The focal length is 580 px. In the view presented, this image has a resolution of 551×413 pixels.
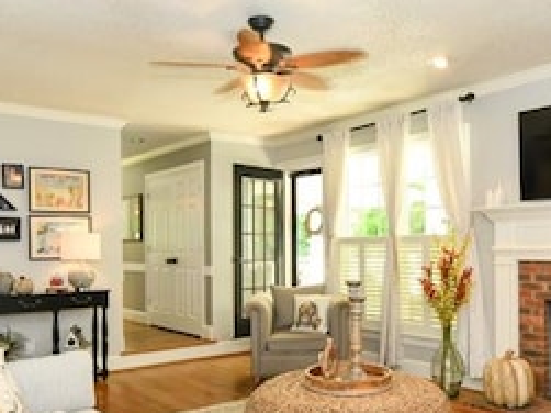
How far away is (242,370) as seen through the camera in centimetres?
545

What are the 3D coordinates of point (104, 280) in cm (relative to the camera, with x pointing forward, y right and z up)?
(579, -164, -73)

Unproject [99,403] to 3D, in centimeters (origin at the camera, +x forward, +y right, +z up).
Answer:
(443, -131, -150)

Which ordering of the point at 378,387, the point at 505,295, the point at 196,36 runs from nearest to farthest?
the point at 378,387 → the point at 196,36 → the point at 505,295

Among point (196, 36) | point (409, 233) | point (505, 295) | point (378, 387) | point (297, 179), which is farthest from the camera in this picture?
point (297, 179)

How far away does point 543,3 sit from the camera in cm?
303

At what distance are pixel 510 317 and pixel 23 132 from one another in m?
4.43

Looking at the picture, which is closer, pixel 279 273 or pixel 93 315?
pixel 93 315

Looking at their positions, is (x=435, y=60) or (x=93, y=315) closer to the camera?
(x=435, y=60)

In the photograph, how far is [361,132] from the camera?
554 centimetres

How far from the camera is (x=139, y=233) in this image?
8252mm

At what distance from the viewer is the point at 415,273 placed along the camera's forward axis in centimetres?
503

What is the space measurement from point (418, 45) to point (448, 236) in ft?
5.53

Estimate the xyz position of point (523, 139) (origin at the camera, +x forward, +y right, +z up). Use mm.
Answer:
(4207, 1849, 488)

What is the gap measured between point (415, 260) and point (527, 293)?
3.59 ft

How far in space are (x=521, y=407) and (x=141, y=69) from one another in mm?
3489

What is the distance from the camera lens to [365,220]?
560 centimetres

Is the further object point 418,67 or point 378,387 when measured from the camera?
point 418,67

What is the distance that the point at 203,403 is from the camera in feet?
14.2

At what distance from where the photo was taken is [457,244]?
4511 millimetres

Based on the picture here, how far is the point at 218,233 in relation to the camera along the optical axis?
6.56m

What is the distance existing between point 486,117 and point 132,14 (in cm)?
277

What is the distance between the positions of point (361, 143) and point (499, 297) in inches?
79.4
